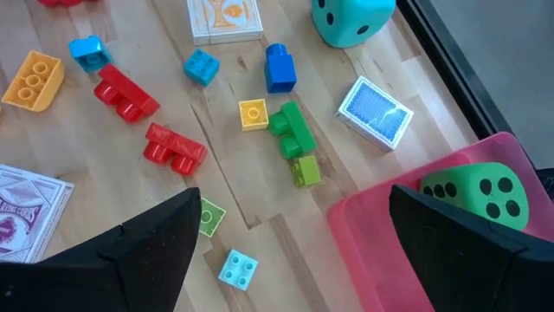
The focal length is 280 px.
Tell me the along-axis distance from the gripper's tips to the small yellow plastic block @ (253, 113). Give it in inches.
Something like 9.6 inches.

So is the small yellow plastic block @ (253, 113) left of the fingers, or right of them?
Left, judging by the image.

